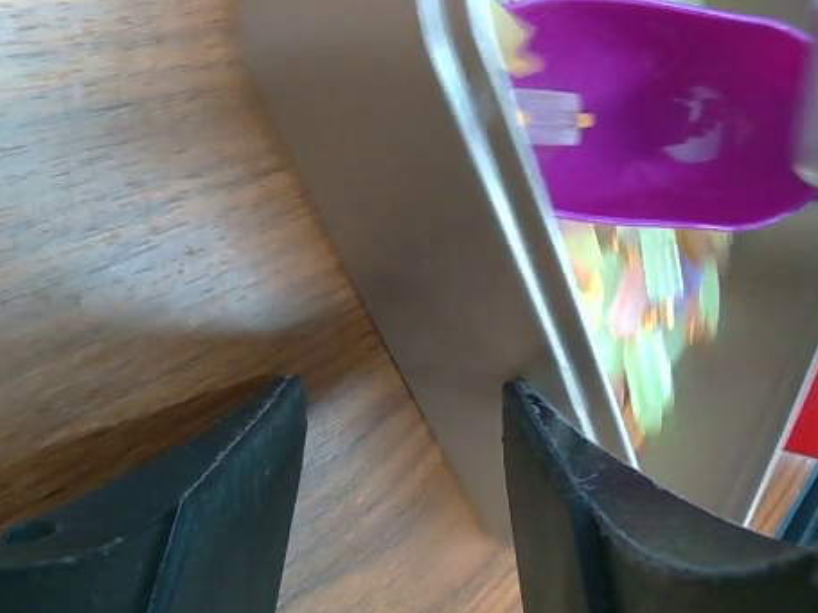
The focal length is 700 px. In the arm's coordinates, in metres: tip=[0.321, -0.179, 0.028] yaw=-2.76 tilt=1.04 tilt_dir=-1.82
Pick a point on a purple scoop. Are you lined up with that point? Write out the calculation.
Purple scoop: at (691, 88)
Going straight down, the gripper lands at: (345, 380)
Error right in the picture ~ 0.091 m
Error up in the picture ~ 0.073 m
Picture right, in the arm's axes = (cos(yaw), sin(yaw)) = (cos(-2.76), sin(-2.76)) = (-0.928, -0.372)
Picture up, in the arm's axes = (-sin(yaw), cos(yaw)) = (0.372, -0.928)
Move = error right * picture right + error up * picture up = 0.091 * (-0.928, -0.372) + 0.073 * (0.372, -0.928) = (-0.057, -0.102) m
Goal = tip + move = (0.321, -0.179) + (-0.057, -0.102) = (0.264, -0.281) m
Distance to move = sqrt((-0.057)**2 + (-0.102)**2) = 0.117 m
Lined up (within 0.02 m)? 0.117 >= 0.02, so no
